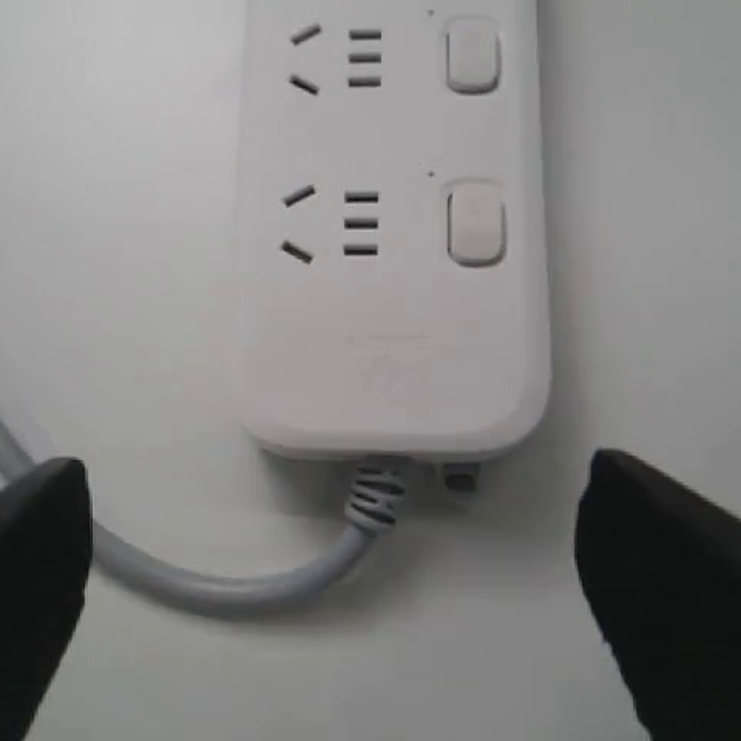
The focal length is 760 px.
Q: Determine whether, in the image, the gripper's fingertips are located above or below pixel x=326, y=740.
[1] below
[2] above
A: [2]
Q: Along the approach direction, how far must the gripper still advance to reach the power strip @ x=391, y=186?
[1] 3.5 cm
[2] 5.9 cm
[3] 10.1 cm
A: [2]
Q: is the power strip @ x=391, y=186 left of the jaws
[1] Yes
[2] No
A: [2]
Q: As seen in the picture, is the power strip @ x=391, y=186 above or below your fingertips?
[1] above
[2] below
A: [1]
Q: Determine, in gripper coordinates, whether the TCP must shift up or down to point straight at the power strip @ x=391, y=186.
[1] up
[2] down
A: [1]
